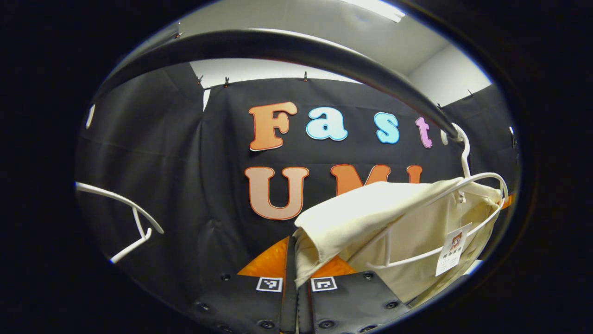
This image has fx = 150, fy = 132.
**Question:** Answer this for the image: the spot at <219, 125> closer to the camera than the spot at <196, 239>?
A: Yes
B: No
**Answer:** B

**Question:** Check whether the distance from the camera to the spot at <251, 171> is below 1000 millimeters.
A: No
B: Yes
**Answer:** B

**Question:** Depth reading at the spot at <269, 160>?
A: 754 millimeters
B: 1585 millimeters
C: 359 millimeters
D: 3331 millimeters
**Answer:** A

**Question:** What is the depth value of the spot at <273, 94>?
A: 414 millimeters
B: 852 millimeters
**Answer:** B

**Question:** Compute the norm of the vector from the spot at <269, 160> to the spot at <196, 239>.
A: 1771 millimeters
B: 1043 millimeters
C: 614 millimeters
**Answer:** C

**Question:** How far into the scene is the spot at <310, 159>, counting from the camera?
A: 1303 millimeters
B: 2281 millimeters
C: 745 millimeters
D: 426 millimeters
**Answer:** C

